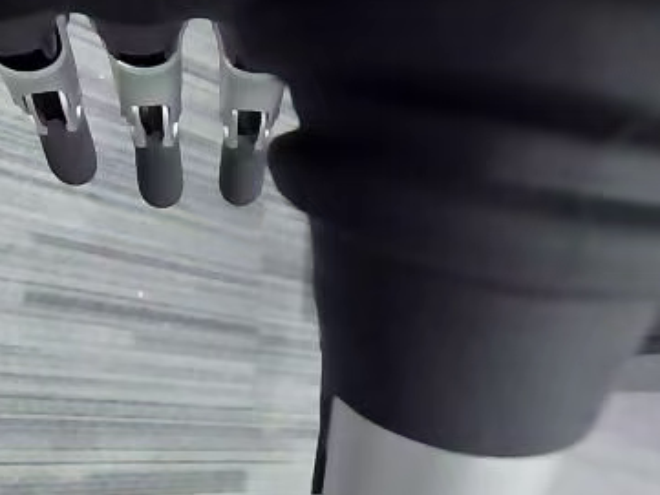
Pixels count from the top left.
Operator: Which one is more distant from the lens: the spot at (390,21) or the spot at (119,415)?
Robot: The spot at (119,415)
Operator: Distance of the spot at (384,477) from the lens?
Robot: About 7.0 cm
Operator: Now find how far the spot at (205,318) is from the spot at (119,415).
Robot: About 17.9 cm
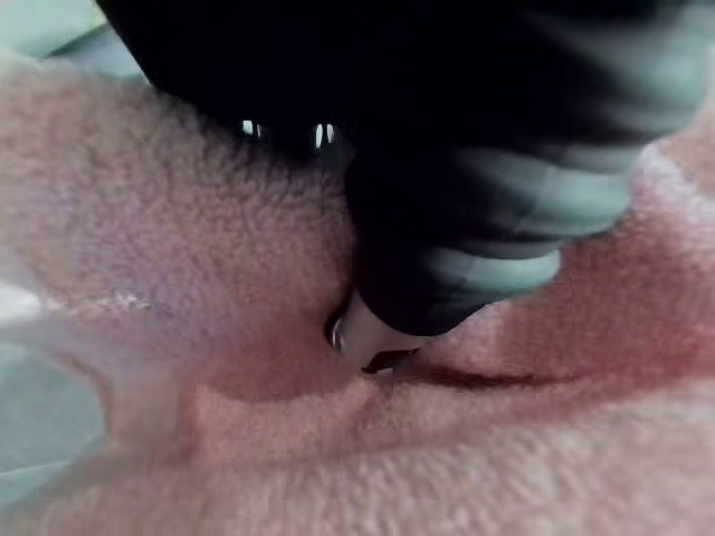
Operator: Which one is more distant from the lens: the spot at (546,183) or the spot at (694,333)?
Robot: The spot at (694,333)
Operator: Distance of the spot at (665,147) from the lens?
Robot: About 9.5 cm
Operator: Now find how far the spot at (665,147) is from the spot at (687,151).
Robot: About 0.7 cm
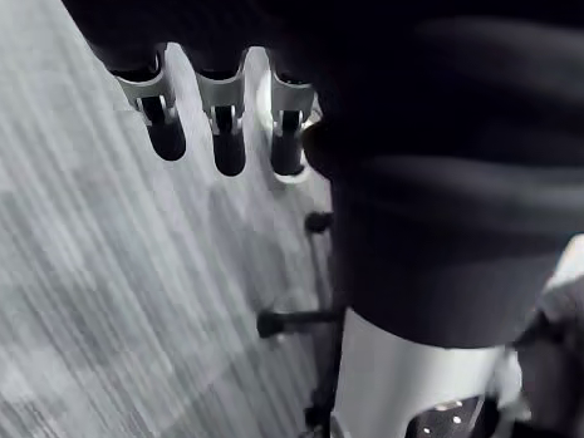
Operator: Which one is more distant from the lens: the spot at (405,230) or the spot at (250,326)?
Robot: The spot at (250,326)
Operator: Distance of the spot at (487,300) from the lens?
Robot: About 7.0 cm
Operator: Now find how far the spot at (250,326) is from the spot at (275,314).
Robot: About 7.1 cm
